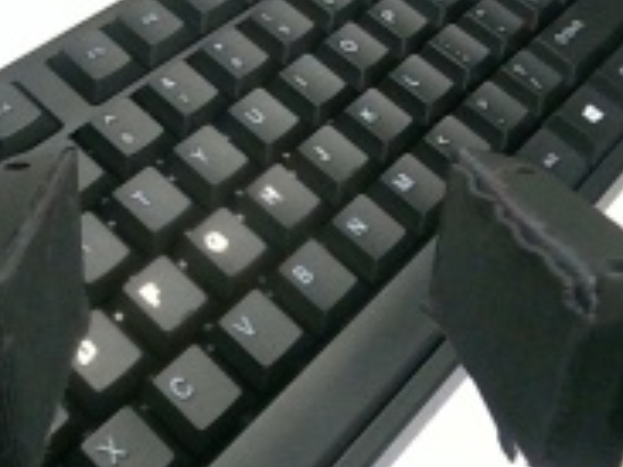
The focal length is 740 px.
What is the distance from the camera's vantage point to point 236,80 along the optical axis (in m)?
0.19

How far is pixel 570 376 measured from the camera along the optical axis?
0.283ft

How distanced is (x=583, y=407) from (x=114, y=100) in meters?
0.13

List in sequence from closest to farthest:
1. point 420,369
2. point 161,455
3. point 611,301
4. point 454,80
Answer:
point 611,301 < point 161,455 < point 420,369 < point 454,80

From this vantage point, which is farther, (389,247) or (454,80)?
(454,80)

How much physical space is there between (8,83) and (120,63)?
0.091 feet

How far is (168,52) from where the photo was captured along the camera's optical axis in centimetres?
19.2

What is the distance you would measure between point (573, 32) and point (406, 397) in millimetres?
129

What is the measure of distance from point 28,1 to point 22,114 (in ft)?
0.22

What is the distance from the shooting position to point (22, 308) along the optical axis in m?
0.08

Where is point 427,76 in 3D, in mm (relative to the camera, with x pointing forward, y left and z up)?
(205, -30, 41)

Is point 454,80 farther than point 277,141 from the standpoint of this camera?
Yes

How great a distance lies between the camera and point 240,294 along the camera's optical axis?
0.535 ft

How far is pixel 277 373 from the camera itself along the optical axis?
154mm

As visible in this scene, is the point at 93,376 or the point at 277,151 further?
the point at 277,151

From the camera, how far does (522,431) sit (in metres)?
0.10

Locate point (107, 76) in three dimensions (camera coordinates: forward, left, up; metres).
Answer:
(0.178, 0.050, 0.038)

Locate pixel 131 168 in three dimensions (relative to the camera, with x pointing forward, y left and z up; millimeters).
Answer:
(169, 42, 15)

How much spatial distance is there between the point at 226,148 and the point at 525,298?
98mm

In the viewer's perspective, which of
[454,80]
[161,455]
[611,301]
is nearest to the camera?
[611,301]

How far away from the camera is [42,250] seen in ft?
0.30

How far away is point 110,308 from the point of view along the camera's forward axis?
151mm
